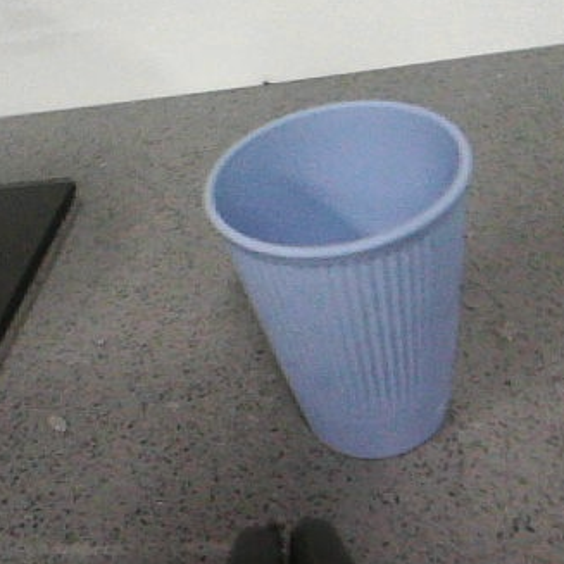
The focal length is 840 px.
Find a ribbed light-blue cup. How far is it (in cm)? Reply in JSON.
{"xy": [338, 204], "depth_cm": 30.7}
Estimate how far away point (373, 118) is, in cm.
28.6
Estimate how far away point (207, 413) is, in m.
0.346
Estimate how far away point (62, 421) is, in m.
0.357
